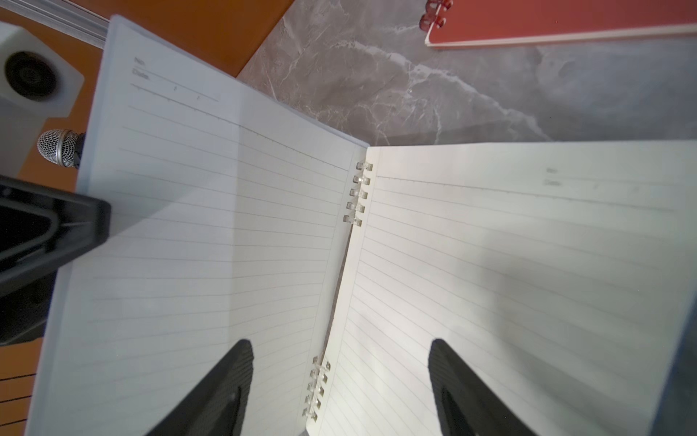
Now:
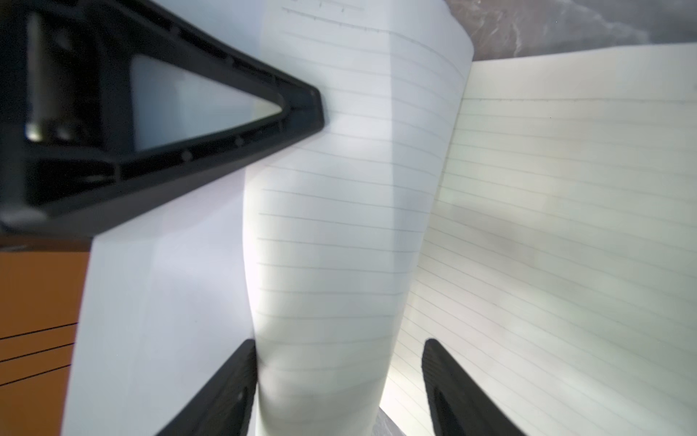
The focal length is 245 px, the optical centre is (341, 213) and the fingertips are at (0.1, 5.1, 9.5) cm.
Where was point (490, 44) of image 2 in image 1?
[419, 126]
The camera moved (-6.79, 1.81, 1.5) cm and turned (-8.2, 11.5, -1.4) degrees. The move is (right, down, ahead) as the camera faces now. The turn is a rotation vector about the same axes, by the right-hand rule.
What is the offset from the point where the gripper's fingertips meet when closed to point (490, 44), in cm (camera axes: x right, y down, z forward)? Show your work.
Match in image 1: (419, 126)
Lens distortion: small
Without the rotation = (419, 126) rotated by (8.2, -11.5, 1.4) degrees = (373, 90)
Parallax in x = 373 - 490 = -117 px
Pixels from centre = 373 - 341 = 32 px
Depth = (focal length · move right - pixels from centre · move ahead) / parallax = (245 · (-6.79) - 32 · 1.5) / (-117) = (-1663.55 - 48) / (-117) = -1711.55 / (-117) = 14.6 cm
Right of the camera ≈ 8.9 cm
Down from the camera ≈ -9.4 cm
Offset = (right, down, depth) - fingertips = (8.9, -9.4, 14.6) - (0.1, 5.1, 9.5) = (8.8, -14.5, 5.1) cm
If I closed now, would that point be between the fingertips? no
